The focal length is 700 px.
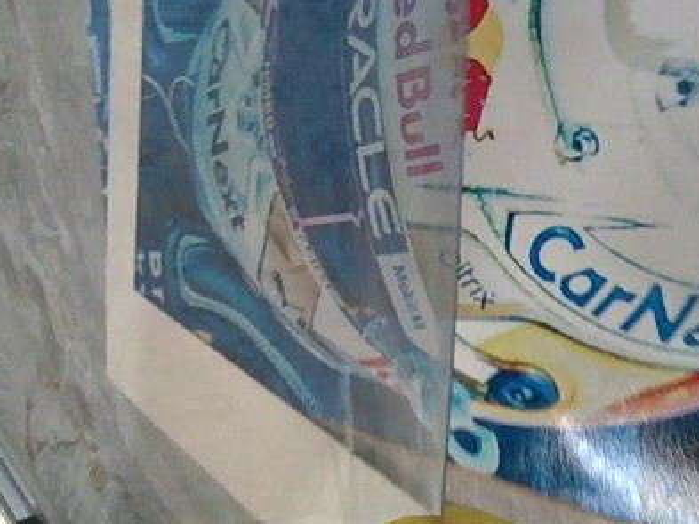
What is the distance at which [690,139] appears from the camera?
0.373 ft

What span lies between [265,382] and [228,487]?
0.051m

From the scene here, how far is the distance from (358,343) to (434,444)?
1.33 inches

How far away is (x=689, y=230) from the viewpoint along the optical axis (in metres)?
0.115

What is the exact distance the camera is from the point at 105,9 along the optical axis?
27.2 cm

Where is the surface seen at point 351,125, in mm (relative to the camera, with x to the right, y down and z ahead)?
(1, -34, 176)

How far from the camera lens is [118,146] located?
0.277 meters

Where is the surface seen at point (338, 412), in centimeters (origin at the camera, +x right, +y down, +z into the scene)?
(-0.3, 4.2, 19.5)

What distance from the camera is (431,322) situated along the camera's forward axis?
6.46 inches

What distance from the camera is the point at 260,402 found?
8.82 inches

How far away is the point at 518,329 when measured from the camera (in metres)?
0.146

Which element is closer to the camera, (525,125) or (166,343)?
(525,125)

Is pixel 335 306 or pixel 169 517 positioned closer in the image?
pixel 335 306

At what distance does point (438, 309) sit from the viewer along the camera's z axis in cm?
16.2

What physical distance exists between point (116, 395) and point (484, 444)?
0.681ft

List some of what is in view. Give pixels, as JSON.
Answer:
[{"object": "clear sheet", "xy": [441, 301]}]

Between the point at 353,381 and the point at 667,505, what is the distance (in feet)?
0.289
